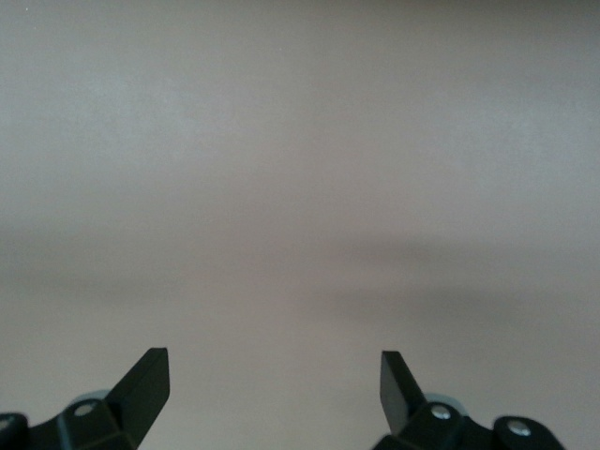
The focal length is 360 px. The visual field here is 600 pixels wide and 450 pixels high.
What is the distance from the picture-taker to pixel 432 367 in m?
0.543

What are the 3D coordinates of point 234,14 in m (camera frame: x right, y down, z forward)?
(-0.087, -0.274, 0.465)

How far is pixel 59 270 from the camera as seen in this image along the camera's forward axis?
1.686 ft

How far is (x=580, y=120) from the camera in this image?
490 mm

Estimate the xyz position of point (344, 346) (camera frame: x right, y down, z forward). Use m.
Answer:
(0.062, 0.178, 0.537)

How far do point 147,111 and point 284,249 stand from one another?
0.862ft

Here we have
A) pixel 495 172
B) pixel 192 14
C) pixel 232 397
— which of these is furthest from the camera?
pixel 232 397

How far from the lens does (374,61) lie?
476mm

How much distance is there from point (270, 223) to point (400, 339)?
0.258m

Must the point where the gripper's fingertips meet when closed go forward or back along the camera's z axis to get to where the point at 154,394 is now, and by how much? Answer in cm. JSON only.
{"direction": "back", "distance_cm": 2.9}

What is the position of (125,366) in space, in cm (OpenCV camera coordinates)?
(-26.5, 20.9, 53.7)

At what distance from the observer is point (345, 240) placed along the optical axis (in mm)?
512

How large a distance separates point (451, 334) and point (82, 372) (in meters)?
0.553

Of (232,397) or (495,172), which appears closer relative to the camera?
(495,172)

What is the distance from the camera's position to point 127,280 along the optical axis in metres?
0.517

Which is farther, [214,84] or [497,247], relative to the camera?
[497,247]

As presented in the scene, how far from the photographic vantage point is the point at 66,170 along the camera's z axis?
19.39 inches

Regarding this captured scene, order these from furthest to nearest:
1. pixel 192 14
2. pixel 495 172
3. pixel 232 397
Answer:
1. pixel 232 397
2. pixel 495 172
3. pixel 192 14

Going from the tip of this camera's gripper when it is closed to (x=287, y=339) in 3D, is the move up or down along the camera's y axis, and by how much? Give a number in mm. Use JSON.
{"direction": "down", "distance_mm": 107}

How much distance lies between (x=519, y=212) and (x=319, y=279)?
0.300 metres

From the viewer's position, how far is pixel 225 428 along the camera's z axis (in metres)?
0.555

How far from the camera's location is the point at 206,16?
46.5 centimetres

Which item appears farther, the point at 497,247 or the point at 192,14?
the point at 497,247

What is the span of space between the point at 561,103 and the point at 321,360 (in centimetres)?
49.1

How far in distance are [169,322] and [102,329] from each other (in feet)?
0.325

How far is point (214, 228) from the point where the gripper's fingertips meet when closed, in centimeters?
36.6

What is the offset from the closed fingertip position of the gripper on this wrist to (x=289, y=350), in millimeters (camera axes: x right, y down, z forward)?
(-9, 123, 372)
